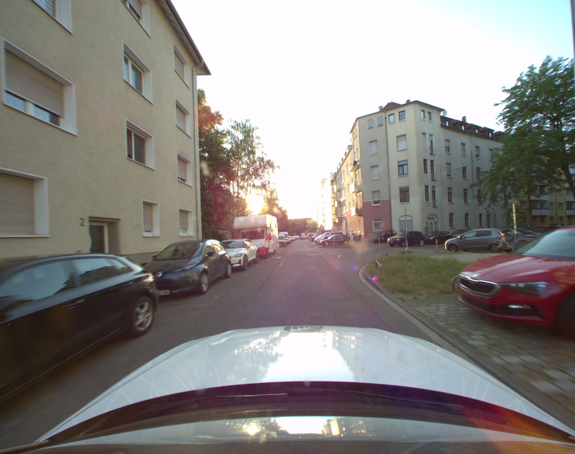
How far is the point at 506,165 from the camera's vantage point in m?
20.2

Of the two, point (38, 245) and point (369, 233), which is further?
point (369, 233)

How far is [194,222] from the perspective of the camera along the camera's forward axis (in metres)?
16.1

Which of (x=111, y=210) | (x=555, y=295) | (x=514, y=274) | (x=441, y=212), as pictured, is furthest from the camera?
(x=441, y=212)

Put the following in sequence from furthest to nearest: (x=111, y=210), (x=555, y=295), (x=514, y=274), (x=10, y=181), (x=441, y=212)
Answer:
(x=441, y=212)
(x=111, y=210)
(x=10, y=181)
(x=514, y=274)
(x=555, y=295)

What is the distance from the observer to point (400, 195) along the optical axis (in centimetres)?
3705

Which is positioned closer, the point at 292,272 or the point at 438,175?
the point at 292,272

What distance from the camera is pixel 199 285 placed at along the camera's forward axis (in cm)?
672

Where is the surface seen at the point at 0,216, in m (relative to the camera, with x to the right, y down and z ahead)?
(-6.84, -0.25, 6.25)

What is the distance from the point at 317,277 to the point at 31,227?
27.4ft

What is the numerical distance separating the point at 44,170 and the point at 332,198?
5610 centimetres

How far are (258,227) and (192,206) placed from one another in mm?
4329

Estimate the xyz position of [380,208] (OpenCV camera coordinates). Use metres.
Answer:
(12.80, -2.46, 32.57)

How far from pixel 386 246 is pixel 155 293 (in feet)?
82.0

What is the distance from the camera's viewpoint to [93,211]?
8454mm

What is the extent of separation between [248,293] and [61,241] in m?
5.53

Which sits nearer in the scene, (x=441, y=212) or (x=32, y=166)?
(x=32, y=166)

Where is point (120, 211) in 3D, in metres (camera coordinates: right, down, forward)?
(-6.33, -0.59, 9.69)

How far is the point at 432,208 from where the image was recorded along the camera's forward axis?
101 feet

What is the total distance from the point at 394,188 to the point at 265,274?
27.2 meters

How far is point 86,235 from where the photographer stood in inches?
320

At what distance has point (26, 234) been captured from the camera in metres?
6.76

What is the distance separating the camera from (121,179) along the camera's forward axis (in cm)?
985
